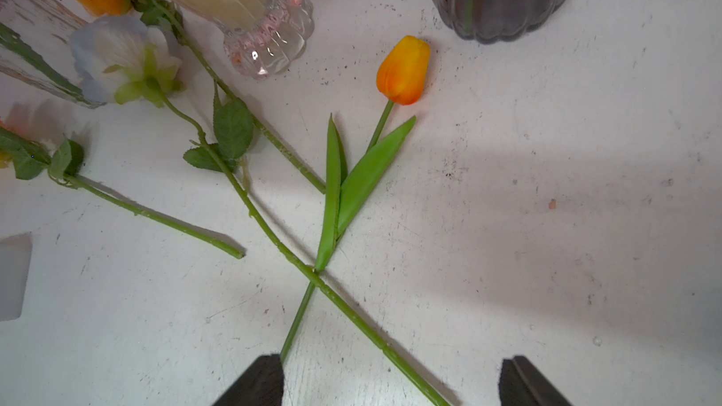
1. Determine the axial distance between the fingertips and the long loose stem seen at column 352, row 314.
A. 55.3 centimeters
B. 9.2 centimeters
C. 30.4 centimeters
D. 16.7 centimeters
B
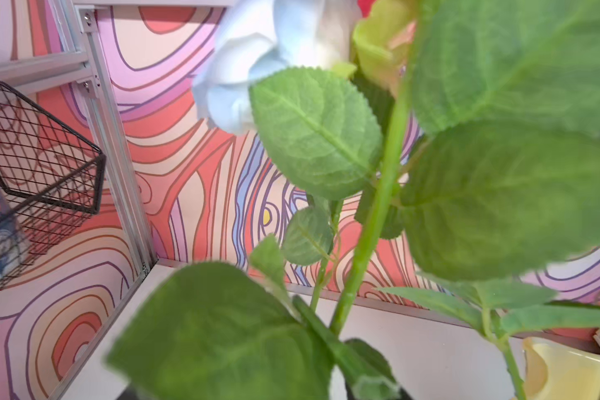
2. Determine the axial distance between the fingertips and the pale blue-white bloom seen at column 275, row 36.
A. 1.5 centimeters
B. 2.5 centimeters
B
